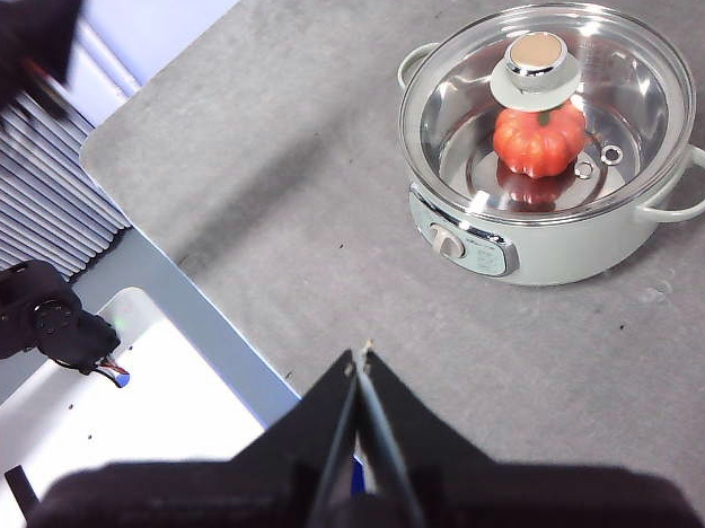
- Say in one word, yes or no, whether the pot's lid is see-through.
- Yes
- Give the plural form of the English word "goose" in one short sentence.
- The plural of "goose" is "geese".
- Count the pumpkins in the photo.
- One pumpkin
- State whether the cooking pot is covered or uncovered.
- Covered with a lid
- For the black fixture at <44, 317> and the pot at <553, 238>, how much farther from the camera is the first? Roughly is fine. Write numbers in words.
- Ninety millimetres.
